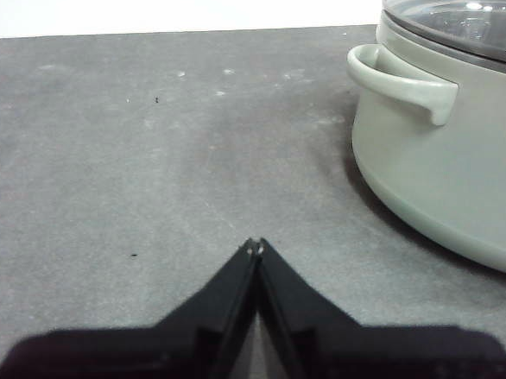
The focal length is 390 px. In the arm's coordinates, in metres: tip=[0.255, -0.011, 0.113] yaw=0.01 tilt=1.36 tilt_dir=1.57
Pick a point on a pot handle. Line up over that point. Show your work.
Pot handle: at (414, 85)
Where the gripper would land: below the picture
Offset right in the picture ≈ 0.083 m
Offset up in the picture ≈ 0.099 m
Picture right, in the arm's axes = (cos(yaw), sin(yaw)) = (cos(0.01), sin(0.01)) = (1.000, 0.010)
Picture up, in the arm's axes = (-sin(yaw), cos(yaw)) = (-0.010, 1.000)
Move = offset right × picture right + offset up × picture up = 0.083 × (1.000, 0.010) + 0.099 × (-0.010, 1.000) = (0.082, 0.100) m
Goal = tip + move = (0.255, -0.011) + (0.082, 0.100) = (0.337, 0.089) m
Length of the move = √(0.082² + 0.100²) = 0.129 m
Lined up before moving (within 0.02 m)? 0.129 ≥ 0.02, so no
